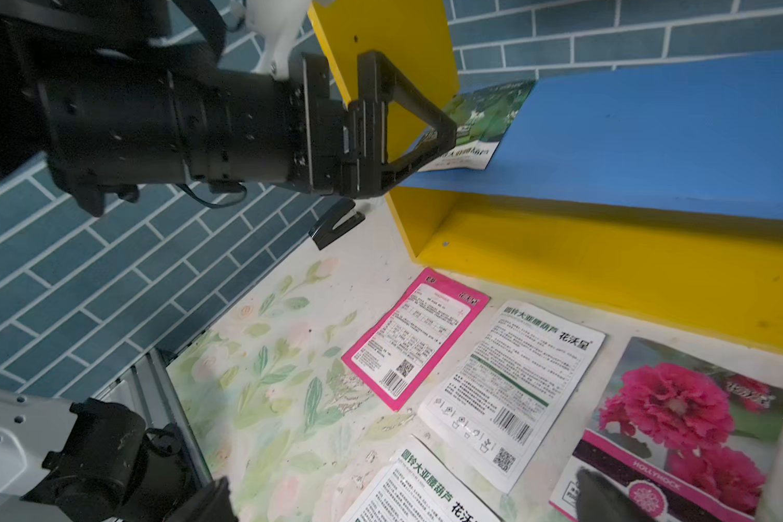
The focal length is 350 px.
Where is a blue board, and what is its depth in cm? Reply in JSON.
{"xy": [757, 135], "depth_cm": 26.1}
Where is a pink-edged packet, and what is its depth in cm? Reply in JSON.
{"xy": [398, 351], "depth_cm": 43.4}
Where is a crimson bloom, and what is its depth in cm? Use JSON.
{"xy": [723, 472], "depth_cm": 26.0}
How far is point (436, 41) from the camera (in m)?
0.445
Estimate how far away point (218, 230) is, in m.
0.651
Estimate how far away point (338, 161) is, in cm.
21.0
